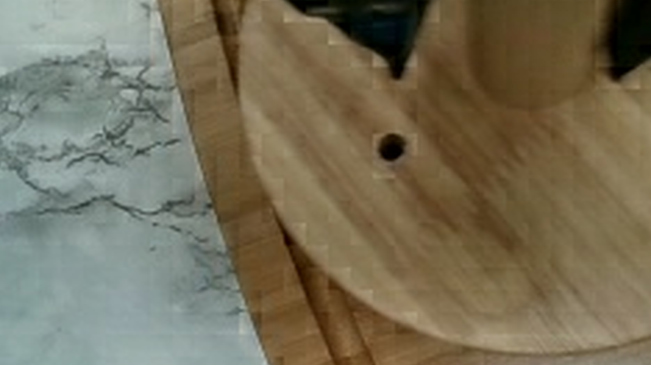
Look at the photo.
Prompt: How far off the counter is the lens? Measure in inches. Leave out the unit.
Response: 9.3

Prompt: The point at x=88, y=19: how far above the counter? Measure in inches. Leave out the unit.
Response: 0.0

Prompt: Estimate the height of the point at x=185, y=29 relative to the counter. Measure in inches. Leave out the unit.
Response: 0.7

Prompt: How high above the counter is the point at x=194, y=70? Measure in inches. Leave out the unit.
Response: 0.7

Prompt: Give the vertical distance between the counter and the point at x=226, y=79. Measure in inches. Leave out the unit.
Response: 0.7

